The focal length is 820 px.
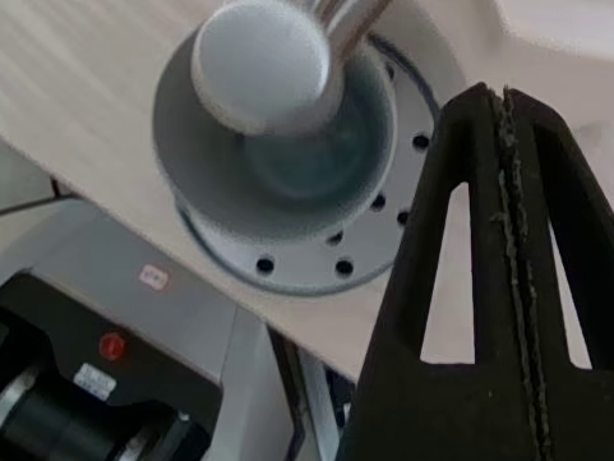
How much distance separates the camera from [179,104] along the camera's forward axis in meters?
0.26

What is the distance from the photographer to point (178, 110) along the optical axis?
0.26 meters

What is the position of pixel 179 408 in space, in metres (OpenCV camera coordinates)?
(-0.141, 0.196, 0.972)

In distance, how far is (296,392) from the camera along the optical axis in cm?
105.5

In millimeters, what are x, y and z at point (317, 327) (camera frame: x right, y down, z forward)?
(5, 47, 414)

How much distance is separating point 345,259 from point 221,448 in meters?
0.68

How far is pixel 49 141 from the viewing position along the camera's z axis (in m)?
0.42

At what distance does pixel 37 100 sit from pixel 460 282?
227 mm

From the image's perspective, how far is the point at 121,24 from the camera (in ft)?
1.36

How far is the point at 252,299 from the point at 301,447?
28.05 inches

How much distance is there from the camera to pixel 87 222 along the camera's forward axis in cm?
97.4

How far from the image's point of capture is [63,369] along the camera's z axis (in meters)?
0.99

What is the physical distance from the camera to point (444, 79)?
0.35m

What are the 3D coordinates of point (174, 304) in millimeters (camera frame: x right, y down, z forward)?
(-148, 80, 967)

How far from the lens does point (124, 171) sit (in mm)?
419
